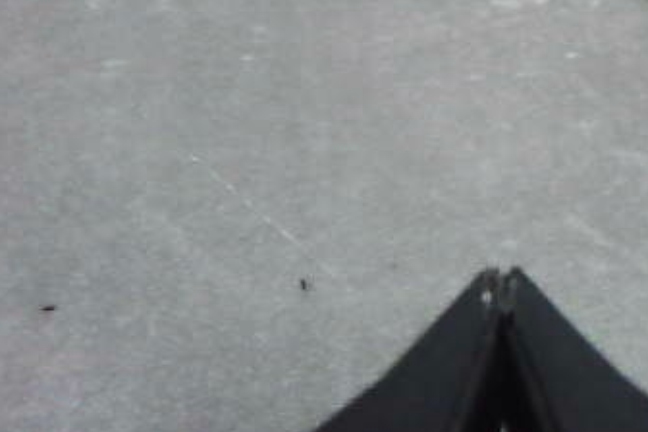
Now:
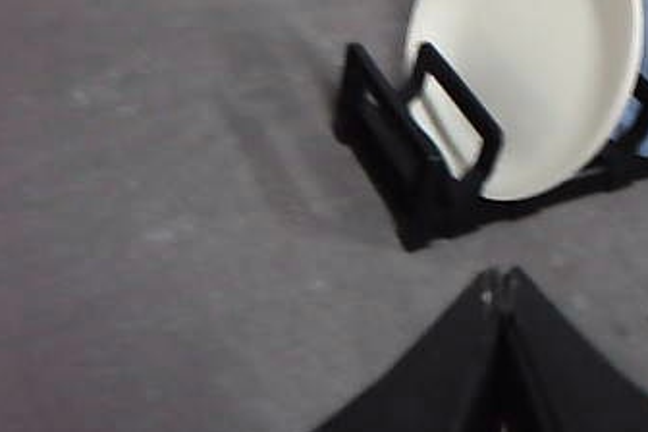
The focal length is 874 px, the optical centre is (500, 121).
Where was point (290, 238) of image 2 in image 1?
out of view
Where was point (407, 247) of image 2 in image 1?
out of view
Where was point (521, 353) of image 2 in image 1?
on the gripper
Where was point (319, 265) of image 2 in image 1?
out of view
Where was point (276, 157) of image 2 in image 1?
out of view
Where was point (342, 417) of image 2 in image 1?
on the gripper
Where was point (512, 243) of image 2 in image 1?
out of view
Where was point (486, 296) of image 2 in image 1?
on the gripper
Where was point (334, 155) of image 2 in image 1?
out of view
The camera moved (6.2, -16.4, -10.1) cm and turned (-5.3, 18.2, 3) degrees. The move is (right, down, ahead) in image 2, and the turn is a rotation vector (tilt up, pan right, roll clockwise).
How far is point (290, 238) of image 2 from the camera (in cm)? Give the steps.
Same point in image 1: out of view, so can't triangulate
Depth ~ 53.4 cm
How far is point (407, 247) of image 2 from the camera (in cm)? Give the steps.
Same point in image 1: out of view, so can't triangulate
Depth ~ 54.8 cm
